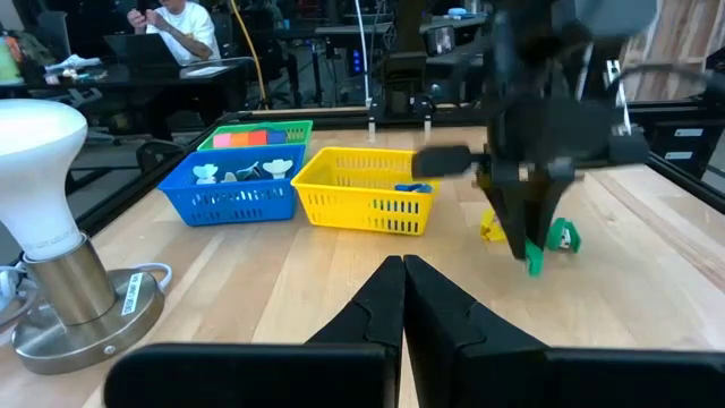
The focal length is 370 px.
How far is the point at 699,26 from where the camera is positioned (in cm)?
69.7

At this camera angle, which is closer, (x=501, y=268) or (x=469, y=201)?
(x=501, y=268)

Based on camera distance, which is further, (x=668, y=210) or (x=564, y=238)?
(x=668, y=210)

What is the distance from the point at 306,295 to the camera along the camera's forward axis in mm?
314

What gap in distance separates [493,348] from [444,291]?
2.4 cm

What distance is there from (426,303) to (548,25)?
0.247m

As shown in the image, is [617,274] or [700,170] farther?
[700,170]

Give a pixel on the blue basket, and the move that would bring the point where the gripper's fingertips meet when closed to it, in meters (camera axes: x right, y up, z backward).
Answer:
(232, 202), offset (-0.158, 0.025, -0.297)

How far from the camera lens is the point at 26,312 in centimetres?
30.2

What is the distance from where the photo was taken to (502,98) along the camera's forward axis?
28.2 cm

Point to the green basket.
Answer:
[297,130]

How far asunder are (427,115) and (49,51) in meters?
3.210

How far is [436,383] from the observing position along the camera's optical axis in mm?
69

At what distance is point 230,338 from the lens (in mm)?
276

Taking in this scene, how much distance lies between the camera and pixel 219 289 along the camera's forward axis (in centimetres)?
32.6

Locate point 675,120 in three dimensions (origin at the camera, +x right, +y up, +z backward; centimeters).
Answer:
(56.8, 16.0, -66.4)

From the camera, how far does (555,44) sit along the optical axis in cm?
25.4

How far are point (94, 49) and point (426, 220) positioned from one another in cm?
332.5

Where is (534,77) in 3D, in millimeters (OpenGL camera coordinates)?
(127, 99, -276)
